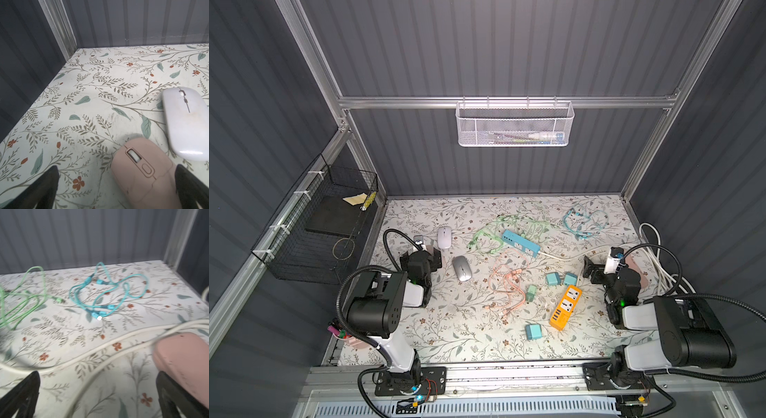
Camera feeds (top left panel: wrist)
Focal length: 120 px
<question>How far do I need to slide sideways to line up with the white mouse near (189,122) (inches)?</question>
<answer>It's 3.7 inches right.</answer>
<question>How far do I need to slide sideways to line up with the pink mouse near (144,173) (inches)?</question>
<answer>It's 1.0 inches right.</answer>
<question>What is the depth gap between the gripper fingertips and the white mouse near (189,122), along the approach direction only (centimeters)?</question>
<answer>The white mouse near (189,122) is 6.0 centimeters ahead.</answer>
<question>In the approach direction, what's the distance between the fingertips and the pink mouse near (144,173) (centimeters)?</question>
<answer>About 0.8 centimeters.</answer>
